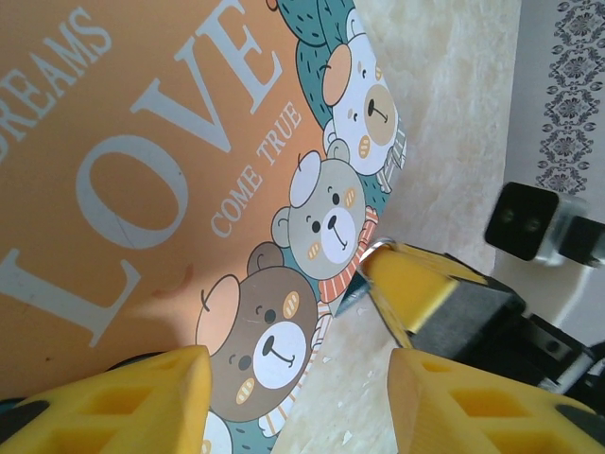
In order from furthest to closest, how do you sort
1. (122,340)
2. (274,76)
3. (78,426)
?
(274,76) > (122,340) > (78,426)

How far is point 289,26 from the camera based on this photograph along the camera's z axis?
0.342 ft

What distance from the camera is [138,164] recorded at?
0.256 feet

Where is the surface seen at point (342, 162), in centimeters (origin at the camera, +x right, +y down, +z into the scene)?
(1.7, -2.4, 13.3)

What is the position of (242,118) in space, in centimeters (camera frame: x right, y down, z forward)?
(-1.4, -2.9, 9.7)

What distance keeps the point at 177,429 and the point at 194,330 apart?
0.090 ft

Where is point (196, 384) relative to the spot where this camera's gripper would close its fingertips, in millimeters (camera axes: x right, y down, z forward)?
(-23, 0, -12)

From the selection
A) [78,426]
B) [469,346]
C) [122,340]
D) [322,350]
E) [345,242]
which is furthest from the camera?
[322,350]

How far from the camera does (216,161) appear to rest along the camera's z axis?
0.304 feet

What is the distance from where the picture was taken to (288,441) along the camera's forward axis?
0.852 feet

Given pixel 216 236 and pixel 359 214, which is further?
pixel 359 214

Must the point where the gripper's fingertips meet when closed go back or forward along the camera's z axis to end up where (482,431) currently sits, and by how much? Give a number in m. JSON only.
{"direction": "back", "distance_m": 0.036}

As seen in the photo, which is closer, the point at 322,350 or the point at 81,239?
the point at 81,239

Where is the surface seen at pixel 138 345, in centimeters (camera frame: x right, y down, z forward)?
(-3.6, 2.6, 8.4)

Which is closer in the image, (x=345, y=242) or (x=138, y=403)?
(x=138, y=403)

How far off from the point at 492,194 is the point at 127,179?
592 mm

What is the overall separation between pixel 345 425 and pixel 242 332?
0.26m

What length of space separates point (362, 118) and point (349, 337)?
0.21 m

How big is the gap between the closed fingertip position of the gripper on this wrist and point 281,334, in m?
0.03

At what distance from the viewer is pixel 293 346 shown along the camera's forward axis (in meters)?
0.13

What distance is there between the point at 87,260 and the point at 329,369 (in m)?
0.24

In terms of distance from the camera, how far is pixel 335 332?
0.931 ft

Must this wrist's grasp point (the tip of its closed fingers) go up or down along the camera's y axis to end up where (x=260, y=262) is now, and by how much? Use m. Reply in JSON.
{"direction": "up", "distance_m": 0.025}

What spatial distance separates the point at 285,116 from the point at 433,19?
30.2cm

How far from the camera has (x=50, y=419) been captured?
60 mm

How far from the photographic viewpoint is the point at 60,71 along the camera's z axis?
0.214 ft

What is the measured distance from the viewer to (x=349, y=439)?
0.33 meters
